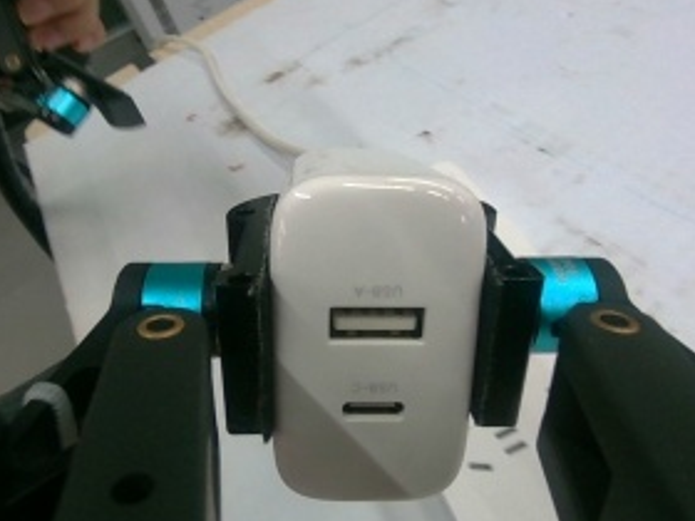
depth from camera for the spot at pixel (393, 430)
I need it in mm. No need to be exact. 96
What is the distance between the spot at pixel (420, 227) and the spot at pixel (393, 430), measured point to point (mm)? No need to be exact. 37
Nearer to camera: the spot at pixel (296, 276), or the spot at pixel (120, 514)? spot at pixel (120, 514)
How much more distant from the viewpoint is the spot at pixel (425, 140) than the spot at pixel (420, 227) (mm)? No need to be exact. 265
What's the length of the vector from the spot at pixel (296, 276) to the spot at pixel (326, 274) (mm)? No need to be exact. 5
How far into the scene is the spot at pixel (326, 274), counting from the camera (mm)? No need to be exact. 88
In this photo, does the spot at pixel (606, 375) lie less than 32 mm from the point the shot was taken from? (yes/no) No.
